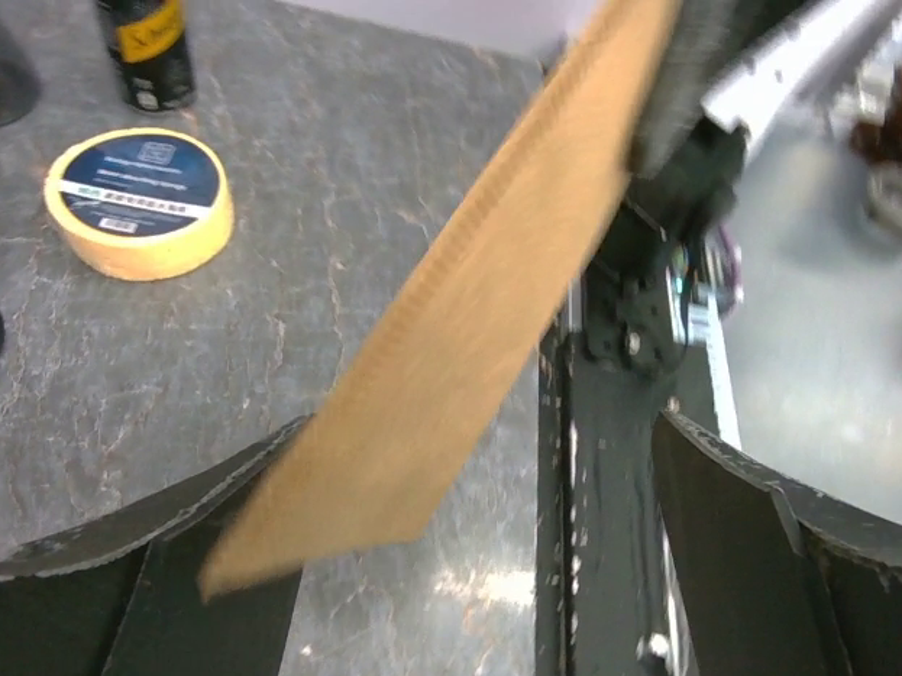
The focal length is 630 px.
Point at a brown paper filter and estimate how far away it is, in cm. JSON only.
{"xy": [530, 191], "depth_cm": 10.4}
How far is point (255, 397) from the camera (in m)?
0.39
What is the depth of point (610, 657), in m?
0.36
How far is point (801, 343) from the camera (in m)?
0.52
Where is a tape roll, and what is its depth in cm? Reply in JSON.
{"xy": [135, 187], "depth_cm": 40.3}
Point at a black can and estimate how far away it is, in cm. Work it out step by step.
Position in the image: (151, 35)
Endpoints: (112, 58), (186, 47)
Size in the image = sqrt((186 - 112)**2 + (58 - 47)**2) = 75 px
Actual size ~ 5.1 cm
Depth = focal length * actual size / size in the image = 630 * 5.1 / 75 = 42.8 cm
